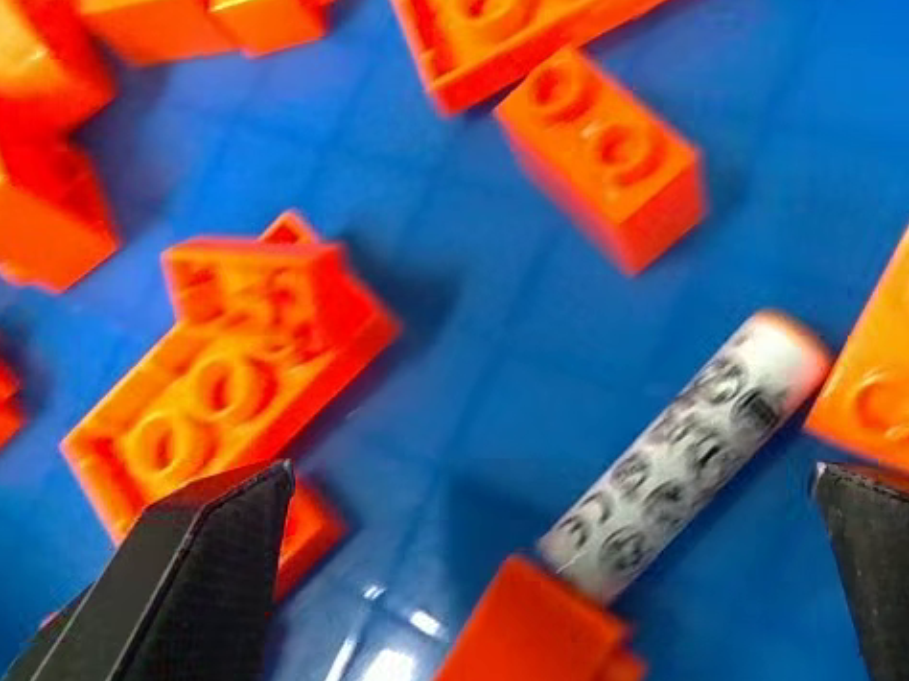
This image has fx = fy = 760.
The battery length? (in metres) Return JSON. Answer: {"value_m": 0.050}
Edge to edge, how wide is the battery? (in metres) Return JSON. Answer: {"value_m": 0.014}
